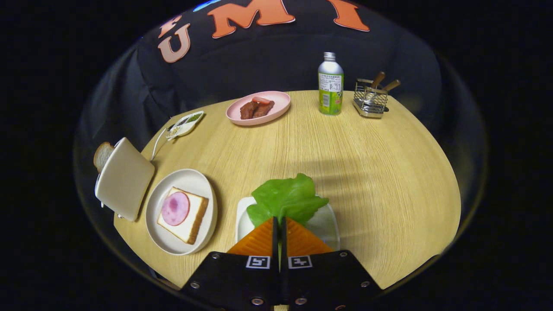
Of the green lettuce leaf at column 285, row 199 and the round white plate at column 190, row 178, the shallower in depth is the green lettuce leaf.
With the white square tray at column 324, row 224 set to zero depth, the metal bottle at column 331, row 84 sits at 3.3 in.
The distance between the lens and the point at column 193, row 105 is 28.7 in.
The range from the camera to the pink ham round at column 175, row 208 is 7.8 in.
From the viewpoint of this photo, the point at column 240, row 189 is 9.4 in away.
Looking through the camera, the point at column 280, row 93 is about 16.6 in away.
